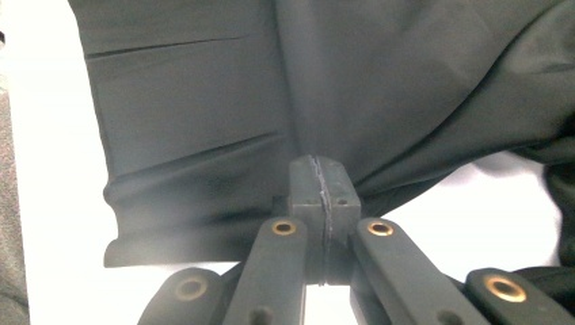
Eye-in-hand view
In this image, is the spot at (x=44, y=165) over 11 in away from the camera?
=> No.
Say the depth of the spot at (x=67, y=23). Report lengths in inches. Number only.
=> 7.0
If I'm looking through this camera, how far away is the spot at (x=410, y=270), in inches? Number only.
=> 2.3
closest to cam between the spot at (x=124, y=16) and the spot at (x=273, y=275)?
=> spot at (x=273, y=275)
Compute the norm of the vector from the spot at (x=124, y=16) to the spot at (x=44, y=165). Report lengths in inches. Number only.
=> 4.1
